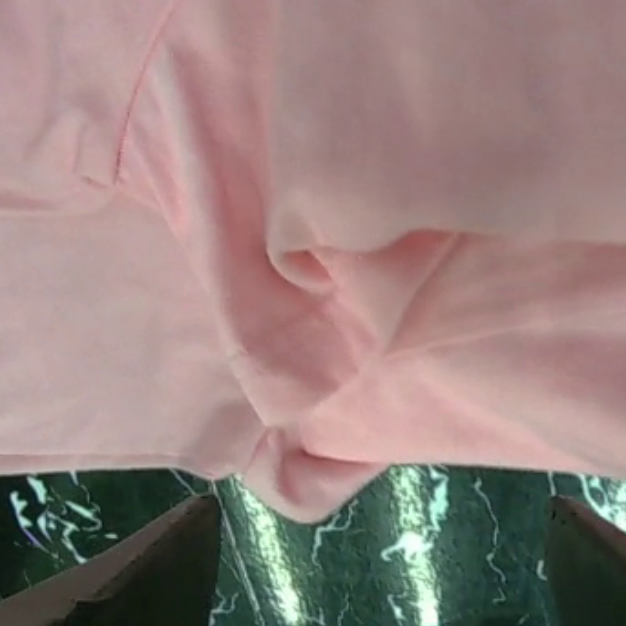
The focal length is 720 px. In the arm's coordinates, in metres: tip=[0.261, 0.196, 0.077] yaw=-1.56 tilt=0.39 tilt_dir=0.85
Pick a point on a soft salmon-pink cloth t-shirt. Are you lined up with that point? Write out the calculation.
Soft salmon-pink cloth t-shirt: at (292, 232)
Spot straight below the gripper: (442, 377)
Error right in the image ~ -0.036 m
Error up in the image ~ 0.040 m
Image right, in the arm's axes = (cos(yaw), sin(yaw)) = (cos(-1.56), sin(-1.56)) = (0.011, -1.000)
Image up, in the arm's axes = (-sin(yaw), cos(yaw)) = (1.000, 0.011)
Move = error right * image right + error up * image up = -0.036 * (0.011, -1.000) + 0.040 * (1.000, 0.011) = (0.040, 0.036) m
New position = tip + move = (0.261, 0.196) + (0.040, 0.036) = (0.301, 0.232) m
Length of the move = sqrt(0.040**2 + 0.036**2) = 0.054 m
Lined up (within 0.02 m)? 0.054 >= 0.02, so no
